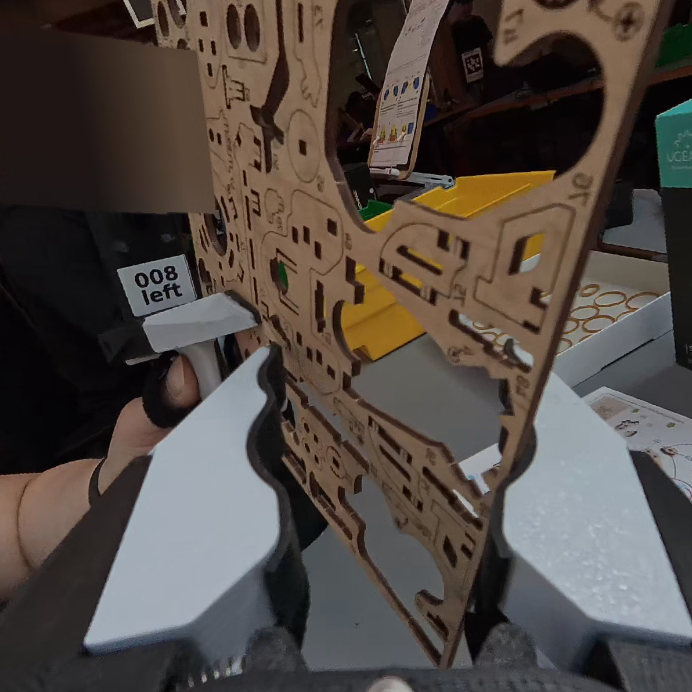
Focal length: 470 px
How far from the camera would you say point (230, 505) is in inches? 3.2 in
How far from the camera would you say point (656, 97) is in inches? 75.2 in
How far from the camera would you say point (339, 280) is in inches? 4.6 in
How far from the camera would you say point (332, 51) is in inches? 3.9 in
